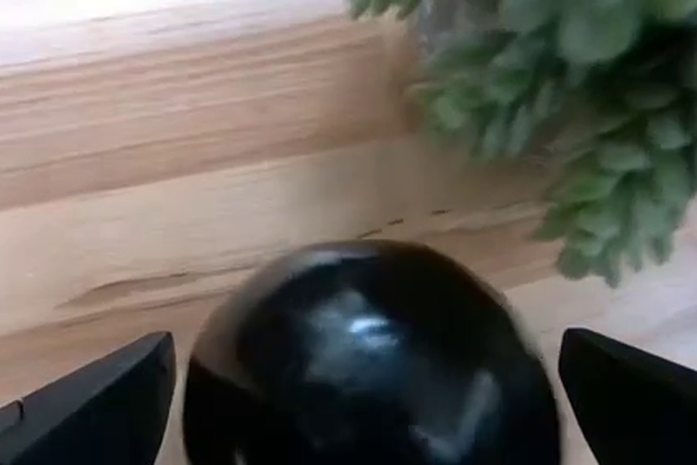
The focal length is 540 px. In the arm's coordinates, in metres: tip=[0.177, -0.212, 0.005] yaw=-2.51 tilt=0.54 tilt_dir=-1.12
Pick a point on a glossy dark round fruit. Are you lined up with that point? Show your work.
Glossy dark round fruit: at (374, 399)
Going straight down, the gripper lands at: (378, 350)
Gap right in the image ≈ -0.007 m
Gap up in the image ≈ -0.007 m
Image right, in the arm's axes = (cos(yaw), sin(yaw)) = (cos(-2.51), sin(-2.51)) = (-0.807, -0.590)
Image up, in the arm's axes = (-sin(yaw), cos(yaw)) = (0.590, -0.807)
Move = gap right · image right + gap up · image up = -0.007 · (-0.807, -0.590) + (-0.007) · (0.590, -0.807) = (0.002, 0.010) m
New position = tip + move = (0.177, -0.212) + (0.002, 0.010) = (0.179, -0.202) m
Distance to move = √(0.002² + 0.010²) = 0.010 m
Lined up (within 0.02 m)? 0.010 < 0.02, so yes
